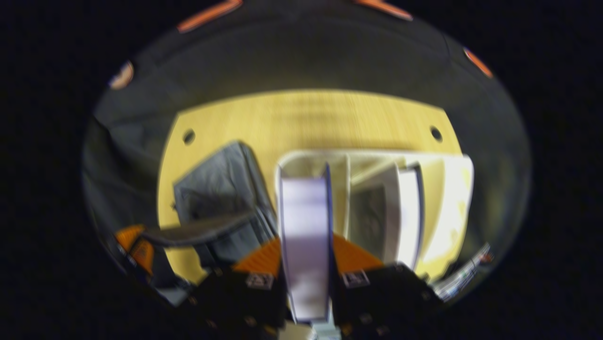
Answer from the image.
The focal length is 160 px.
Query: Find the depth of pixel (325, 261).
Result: approx. 0.101 meters
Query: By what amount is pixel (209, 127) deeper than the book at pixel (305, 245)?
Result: approx. 0.326 meters
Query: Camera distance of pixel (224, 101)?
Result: approx. 0.442 meters
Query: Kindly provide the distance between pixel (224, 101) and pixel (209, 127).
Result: approx. 0.118 meters
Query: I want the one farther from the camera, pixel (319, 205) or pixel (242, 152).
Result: pixel (242, 152)
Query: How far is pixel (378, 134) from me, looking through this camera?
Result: approx. 0.364 meters
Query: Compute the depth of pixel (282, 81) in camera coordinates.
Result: approx. 0.366 meters
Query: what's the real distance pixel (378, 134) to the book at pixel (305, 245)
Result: approx. 0.378 meters
